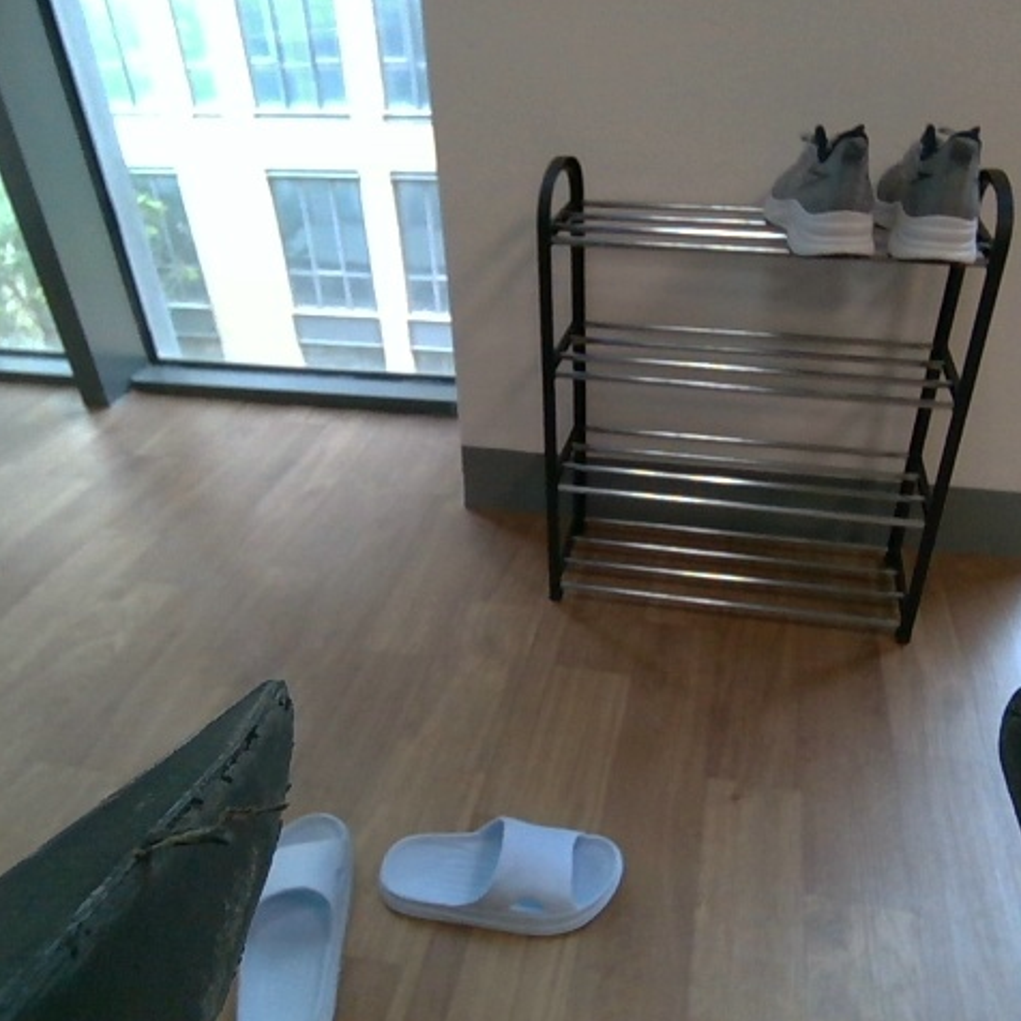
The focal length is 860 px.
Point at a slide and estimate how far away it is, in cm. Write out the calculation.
Position in the image: (505, 876)
Edges: (386, 855), (615, 892)
Size in pixels = √((615 − 386)² + (892 − 855)²) = 232 px
Physical size ≈ 22.0 cm
Depth = focal length × physical size ÷ size in pixels = 860 × 22.0 ÷ 232 = 81.6 cm
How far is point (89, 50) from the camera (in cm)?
154.3
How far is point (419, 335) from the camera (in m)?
1.758
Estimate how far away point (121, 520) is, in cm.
132.6
